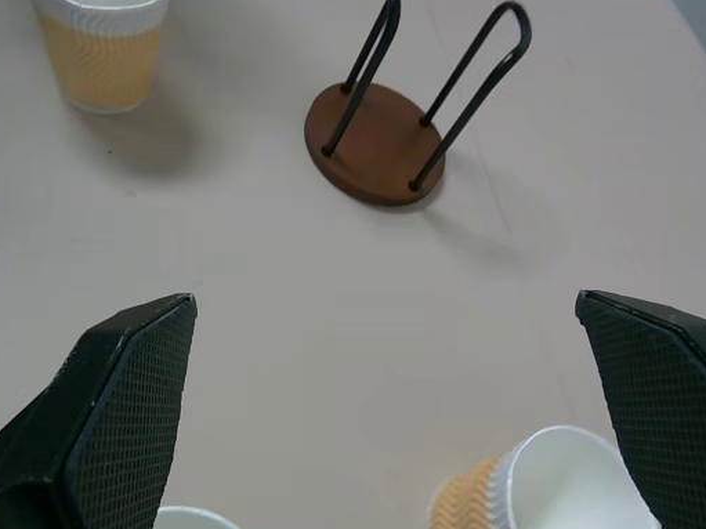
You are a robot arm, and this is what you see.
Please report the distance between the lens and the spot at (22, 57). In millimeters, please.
309 millimeters

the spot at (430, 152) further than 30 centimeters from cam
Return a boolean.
True

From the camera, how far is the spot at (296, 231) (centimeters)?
33 centimeters

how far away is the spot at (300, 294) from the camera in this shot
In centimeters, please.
31 centimeters

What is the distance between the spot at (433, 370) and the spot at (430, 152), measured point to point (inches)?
6 inches

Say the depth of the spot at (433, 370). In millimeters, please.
328 millimeters

